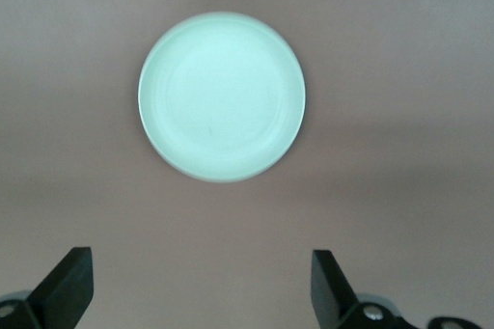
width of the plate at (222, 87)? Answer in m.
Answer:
0.224 meters
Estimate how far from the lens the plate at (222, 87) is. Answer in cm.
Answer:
51.4 centimeters
